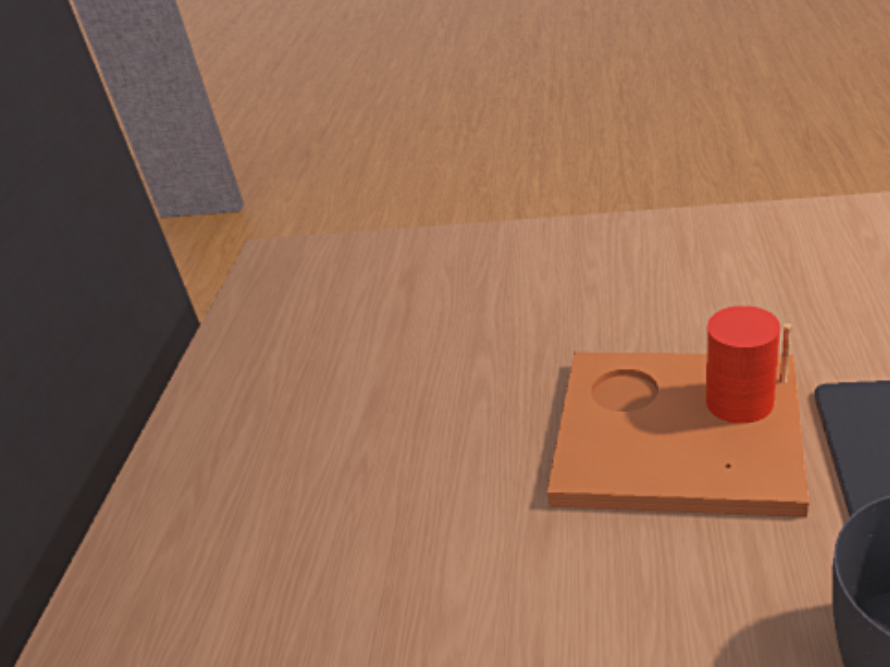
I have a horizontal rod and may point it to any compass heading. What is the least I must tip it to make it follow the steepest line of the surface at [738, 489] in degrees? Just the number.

2

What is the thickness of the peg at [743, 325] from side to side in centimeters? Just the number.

4.8

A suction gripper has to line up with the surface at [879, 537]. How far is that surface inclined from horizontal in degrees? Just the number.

84

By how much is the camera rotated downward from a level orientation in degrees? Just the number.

35

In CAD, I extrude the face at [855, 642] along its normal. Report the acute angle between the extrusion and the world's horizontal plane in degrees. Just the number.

7

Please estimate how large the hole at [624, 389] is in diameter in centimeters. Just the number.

5.0

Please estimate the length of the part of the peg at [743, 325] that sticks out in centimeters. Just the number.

6.7

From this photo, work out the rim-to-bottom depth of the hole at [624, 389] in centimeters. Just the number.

0.6

